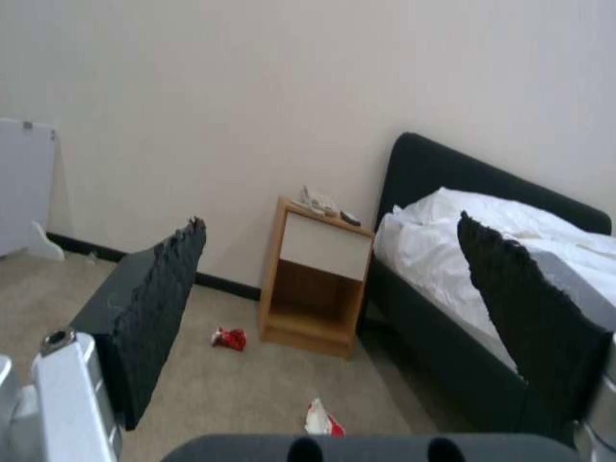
pixel (x=442, y=84)/pixel (x=331, y=267) farther from lens: pixel (x=442, y=84)
pixel (x=315, y=320) distance to camera: 1.4 metres
pixel (x=471, y=73) camera depth: 1.6 metres
